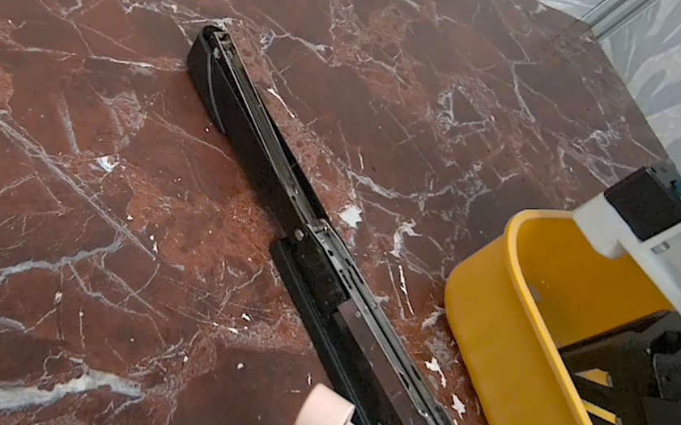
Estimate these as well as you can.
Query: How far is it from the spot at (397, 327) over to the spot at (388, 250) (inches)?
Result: 2.0
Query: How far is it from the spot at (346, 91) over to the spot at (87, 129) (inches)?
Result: 9.1
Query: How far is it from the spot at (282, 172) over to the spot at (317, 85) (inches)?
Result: 5.1
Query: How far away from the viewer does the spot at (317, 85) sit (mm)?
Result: 436
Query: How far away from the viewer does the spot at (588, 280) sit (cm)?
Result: 47.2
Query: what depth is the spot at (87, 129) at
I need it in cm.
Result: 28.0
